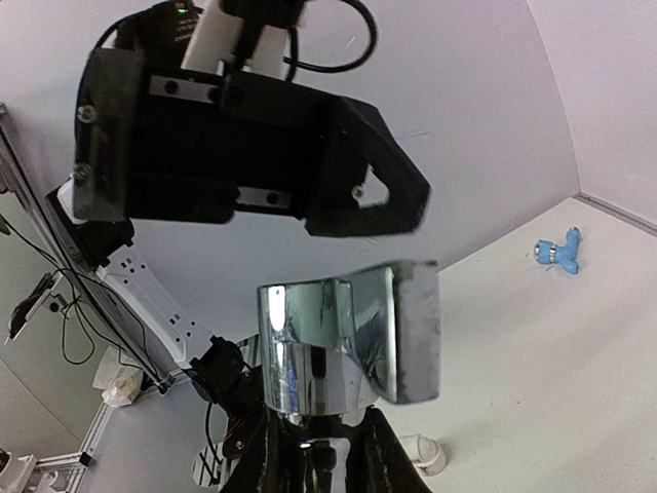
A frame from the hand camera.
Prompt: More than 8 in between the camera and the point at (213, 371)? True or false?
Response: True.

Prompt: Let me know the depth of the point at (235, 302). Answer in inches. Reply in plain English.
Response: The depth of the point at (235, 302) is 27.1 in.

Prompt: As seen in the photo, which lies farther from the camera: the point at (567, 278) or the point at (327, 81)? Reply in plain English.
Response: Given the point at (567, 278) and the point at (327, 81), the farther one from the lens is the point at (327, 81).

